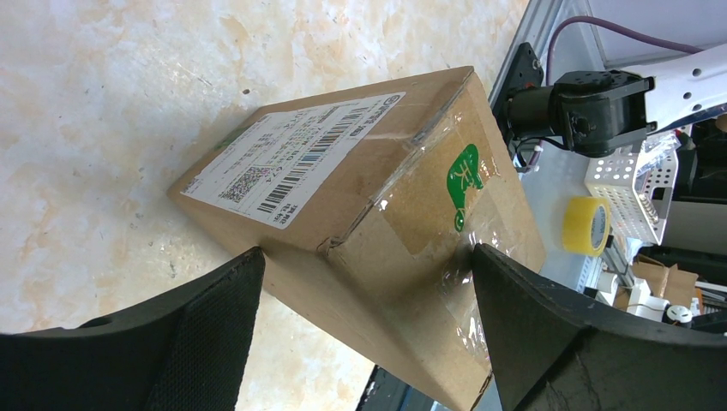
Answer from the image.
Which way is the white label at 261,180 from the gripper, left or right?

left

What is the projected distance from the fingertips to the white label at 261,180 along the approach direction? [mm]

33 millimetres

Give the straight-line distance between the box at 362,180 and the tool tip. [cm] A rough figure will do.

4 centimetres

